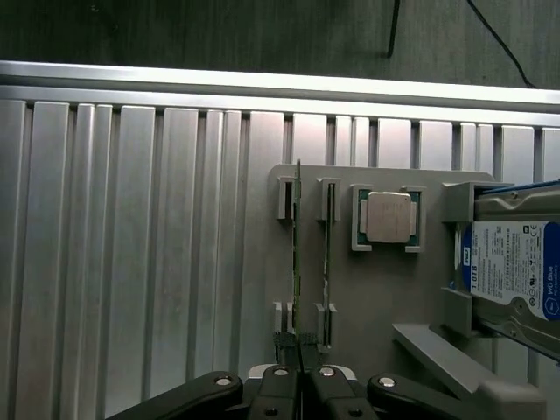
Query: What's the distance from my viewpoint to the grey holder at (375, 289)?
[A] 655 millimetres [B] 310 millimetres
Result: B
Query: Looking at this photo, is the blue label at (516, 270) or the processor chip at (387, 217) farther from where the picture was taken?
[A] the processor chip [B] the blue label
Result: A
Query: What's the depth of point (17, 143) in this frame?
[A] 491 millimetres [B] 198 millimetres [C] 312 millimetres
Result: C
